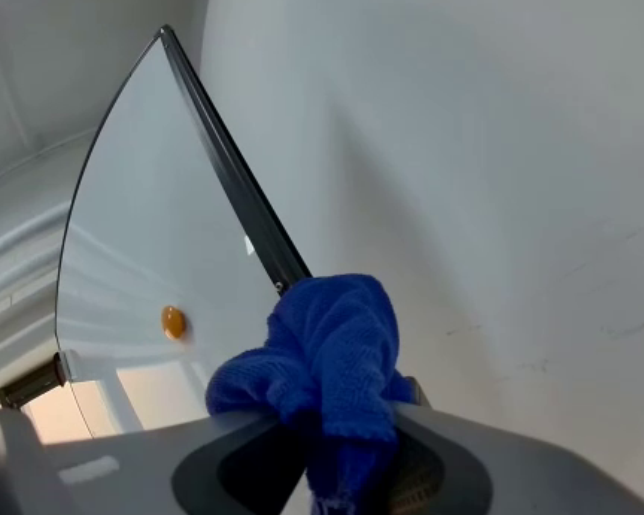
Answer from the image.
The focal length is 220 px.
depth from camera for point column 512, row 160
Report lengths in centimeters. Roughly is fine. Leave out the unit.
20
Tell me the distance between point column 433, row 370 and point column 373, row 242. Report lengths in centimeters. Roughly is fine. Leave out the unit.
25
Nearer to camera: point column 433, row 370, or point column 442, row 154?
point column 442, row 154
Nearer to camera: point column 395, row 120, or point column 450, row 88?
point column 450, row 88
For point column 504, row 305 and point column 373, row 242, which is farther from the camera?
point column 373, row 242
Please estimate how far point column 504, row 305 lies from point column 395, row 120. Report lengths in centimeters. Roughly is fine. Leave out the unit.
31
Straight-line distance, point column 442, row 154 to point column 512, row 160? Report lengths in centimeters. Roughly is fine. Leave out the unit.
9
